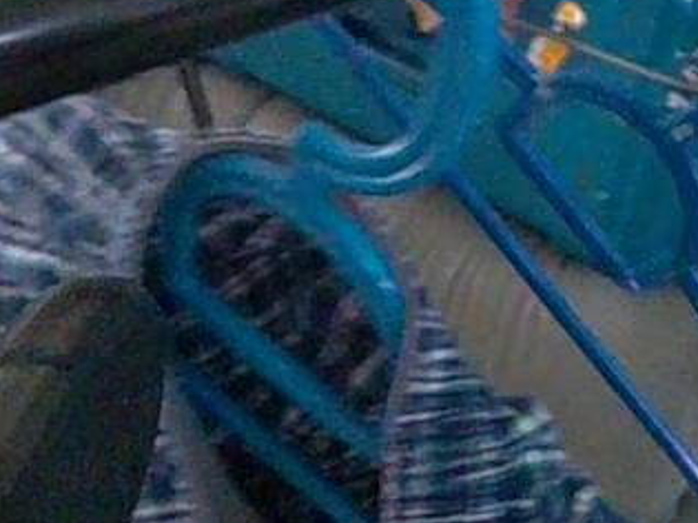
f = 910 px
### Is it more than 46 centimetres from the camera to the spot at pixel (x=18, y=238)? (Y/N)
N

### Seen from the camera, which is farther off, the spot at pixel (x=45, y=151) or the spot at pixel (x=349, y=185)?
The spot at pixel (x=45, y=151)

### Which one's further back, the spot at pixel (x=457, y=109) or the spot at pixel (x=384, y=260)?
The spot at pixel (x=384, y=260)

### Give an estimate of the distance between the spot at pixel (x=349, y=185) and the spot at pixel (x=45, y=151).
Roughly 8.6 centimetres

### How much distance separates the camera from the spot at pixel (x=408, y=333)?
Roughly 19.3 centimetres

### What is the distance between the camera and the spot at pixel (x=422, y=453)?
Roughly 19.7 centimetres

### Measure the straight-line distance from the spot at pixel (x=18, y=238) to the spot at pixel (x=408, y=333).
Roughly 9.8 centimetres

